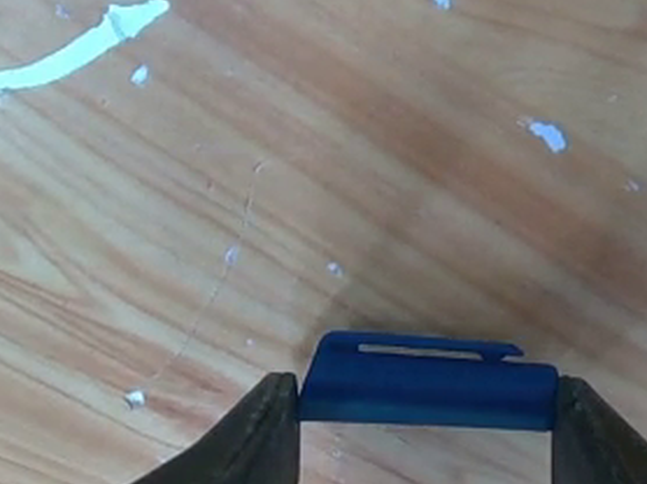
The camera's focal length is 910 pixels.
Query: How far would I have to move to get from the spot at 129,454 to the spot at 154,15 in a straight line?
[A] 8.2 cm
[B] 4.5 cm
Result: A
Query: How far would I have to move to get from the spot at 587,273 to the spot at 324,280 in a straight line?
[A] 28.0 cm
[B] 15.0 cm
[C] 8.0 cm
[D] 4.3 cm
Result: D
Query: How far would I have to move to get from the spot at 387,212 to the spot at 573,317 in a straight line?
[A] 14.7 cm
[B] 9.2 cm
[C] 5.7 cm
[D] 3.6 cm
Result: D
